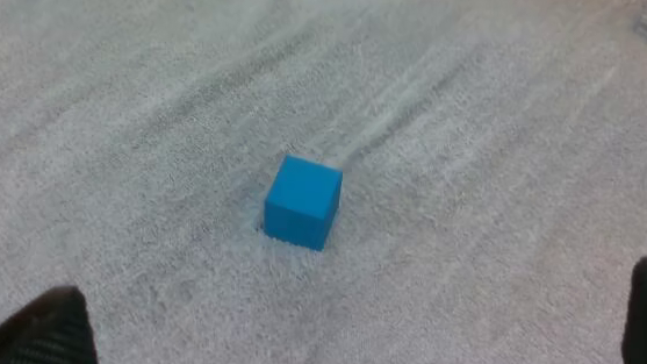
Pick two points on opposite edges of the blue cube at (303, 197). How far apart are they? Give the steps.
True span ≈ 5.0 cm
Opposite edges: (289, 241), (315, 163)
Span in pixels = √((315 - 289)² + (241 - 163)²) = 82 px
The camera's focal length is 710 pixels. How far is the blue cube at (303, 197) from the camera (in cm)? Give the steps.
Depth = focal length × true span / span in pixels = 710 × 5.0 / 82 = 43.3 cm
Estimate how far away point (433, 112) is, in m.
0.499
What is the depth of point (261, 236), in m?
0.433
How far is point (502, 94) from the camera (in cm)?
51.1
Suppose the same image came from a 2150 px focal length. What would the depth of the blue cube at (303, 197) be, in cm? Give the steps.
Depth = focal length × true span / span in pixels = 2150 × 5.0 / 82 = 131.1 cm
